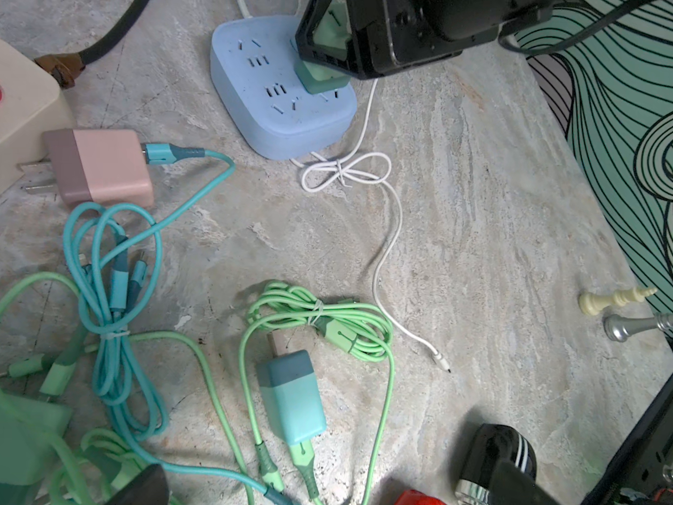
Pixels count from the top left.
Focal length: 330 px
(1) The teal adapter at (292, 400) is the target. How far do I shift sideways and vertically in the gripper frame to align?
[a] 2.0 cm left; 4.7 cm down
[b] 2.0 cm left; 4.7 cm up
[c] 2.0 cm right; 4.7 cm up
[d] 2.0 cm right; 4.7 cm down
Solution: a
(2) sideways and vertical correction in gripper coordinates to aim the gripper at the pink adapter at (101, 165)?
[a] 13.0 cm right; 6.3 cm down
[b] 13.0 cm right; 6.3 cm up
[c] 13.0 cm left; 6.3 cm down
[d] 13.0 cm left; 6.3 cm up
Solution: d
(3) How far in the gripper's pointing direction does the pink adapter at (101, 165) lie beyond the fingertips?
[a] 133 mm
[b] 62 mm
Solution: a
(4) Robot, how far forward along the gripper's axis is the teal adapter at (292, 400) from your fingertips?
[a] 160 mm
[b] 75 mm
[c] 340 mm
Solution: b
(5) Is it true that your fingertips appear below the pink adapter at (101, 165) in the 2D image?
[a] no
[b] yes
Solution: b
